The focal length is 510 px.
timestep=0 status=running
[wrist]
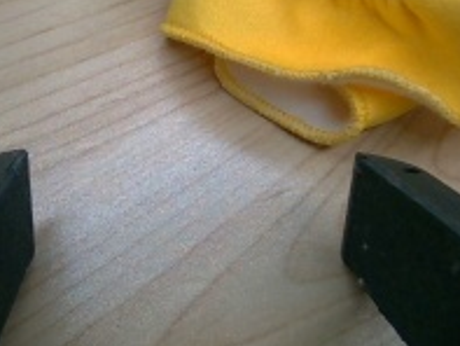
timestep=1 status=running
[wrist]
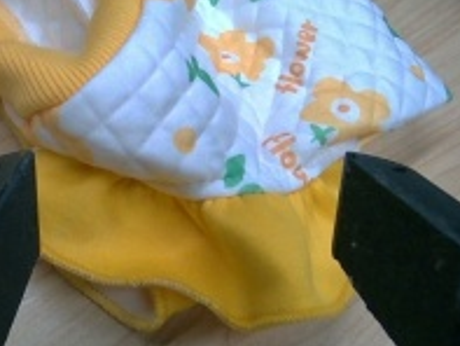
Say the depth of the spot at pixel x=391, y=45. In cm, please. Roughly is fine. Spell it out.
Nineteen centimetres
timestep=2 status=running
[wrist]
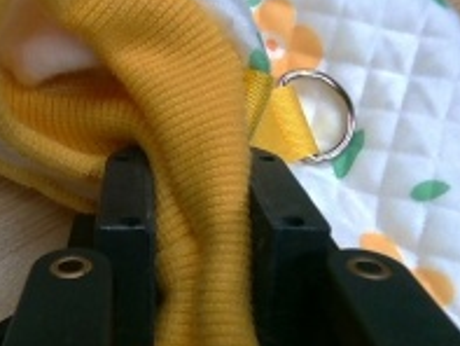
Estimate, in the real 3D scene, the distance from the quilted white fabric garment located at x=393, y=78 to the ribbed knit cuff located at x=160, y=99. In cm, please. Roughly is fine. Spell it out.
Seven centimetres
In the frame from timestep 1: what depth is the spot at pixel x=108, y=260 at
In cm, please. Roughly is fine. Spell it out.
Thirteen centimetres
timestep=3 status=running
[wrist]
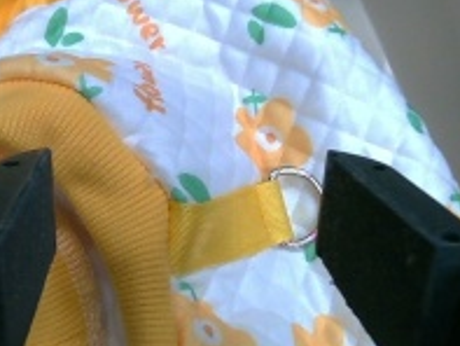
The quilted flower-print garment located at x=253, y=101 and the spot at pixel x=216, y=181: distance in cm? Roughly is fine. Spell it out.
Four centimetres
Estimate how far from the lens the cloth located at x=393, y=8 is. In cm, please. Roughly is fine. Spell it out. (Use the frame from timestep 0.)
Twelve centimetres
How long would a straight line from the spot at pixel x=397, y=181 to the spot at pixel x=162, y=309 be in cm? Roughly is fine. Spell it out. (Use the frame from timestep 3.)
Six centimetres
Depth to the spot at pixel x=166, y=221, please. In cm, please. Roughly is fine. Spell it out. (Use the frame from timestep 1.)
Fourteen centimetres
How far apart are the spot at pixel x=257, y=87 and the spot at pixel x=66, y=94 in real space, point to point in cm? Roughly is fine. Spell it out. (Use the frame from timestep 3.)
Seven centimetres
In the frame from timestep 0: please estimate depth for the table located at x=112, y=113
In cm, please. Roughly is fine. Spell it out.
Twelve centimetres
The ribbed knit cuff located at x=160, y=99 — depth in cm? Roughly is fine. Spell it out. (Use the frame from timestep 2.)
Eight centimetres
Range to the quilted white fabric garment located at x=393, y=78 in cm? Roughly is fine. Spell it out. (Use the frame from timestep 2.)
Fourteen centimetres
